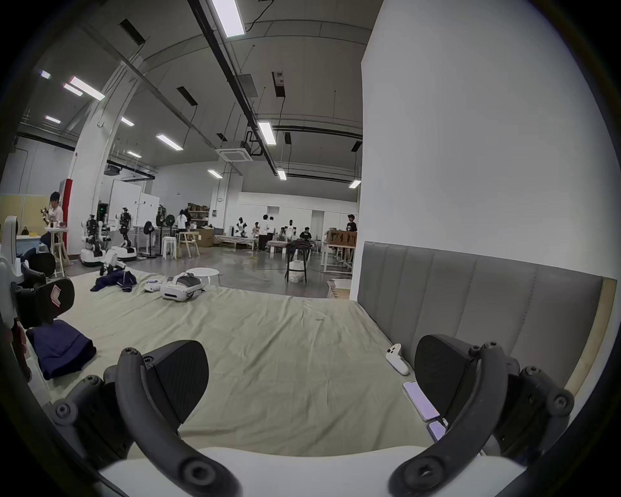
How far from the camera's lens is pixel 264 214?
292.70 inches

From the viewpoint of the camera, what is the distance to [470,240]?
0.354 metres

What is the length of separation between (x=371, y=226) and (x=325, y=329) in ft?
2.570

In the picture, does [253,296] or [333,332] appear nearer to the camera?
[333,332]

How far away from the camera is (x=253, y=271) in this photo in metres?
3.833

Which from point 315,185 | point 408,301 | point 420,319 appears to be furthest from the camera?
point 315,185

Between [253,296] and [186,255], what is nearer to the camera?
[253,296]

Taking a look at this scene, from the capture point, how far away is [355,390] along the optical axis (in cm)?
37.4

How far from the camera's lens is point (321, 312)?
89.9cm

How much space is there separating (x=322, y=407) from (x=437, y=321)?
36.2 centimetres

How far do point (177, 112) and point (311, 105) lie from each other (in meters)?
4.256

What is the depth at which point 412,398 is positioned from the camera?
1.038ft

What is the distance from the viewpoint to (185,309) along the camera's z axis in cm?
67.6

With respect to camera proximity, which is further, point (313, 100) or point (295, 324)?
point (313, 100)

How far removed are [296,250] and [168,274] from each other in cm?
236.1

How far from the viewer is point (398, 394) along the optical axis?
1.126ft

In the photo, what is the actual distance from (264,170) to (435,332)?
8.352 m

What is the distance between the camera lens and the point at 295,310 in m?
0.883

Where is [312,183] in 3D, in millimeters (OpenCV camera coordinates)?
(73, -2790, 7550)

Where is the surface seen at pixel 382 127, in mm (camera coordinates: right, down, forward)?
(496, -834, 1026)

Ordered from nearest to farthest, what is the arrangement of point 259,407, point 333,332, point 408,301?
point 259,407 < point 408,301 < point 333,332

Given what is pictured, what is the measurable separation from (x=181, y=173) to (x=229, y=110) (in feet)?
13.669

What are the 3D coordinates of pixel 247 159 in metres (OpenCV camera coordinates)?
(-2.121, -3.054, 5.530)
